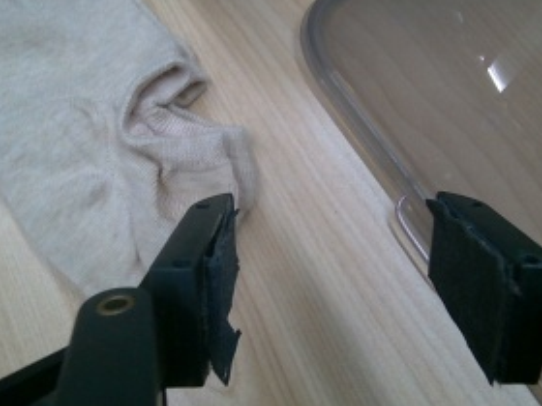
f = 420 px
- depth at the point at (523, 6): 19 centimeters.
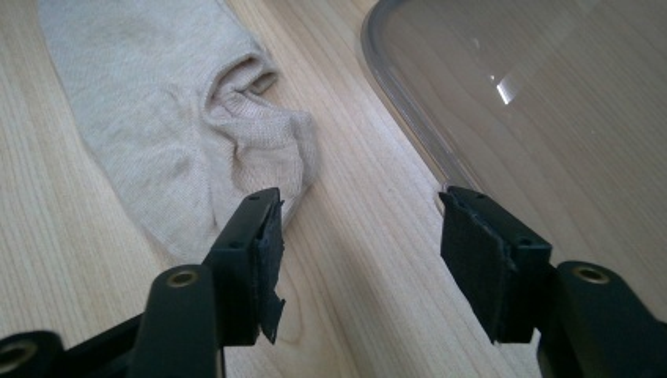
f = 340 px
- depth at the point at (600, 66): 17 centimeters.
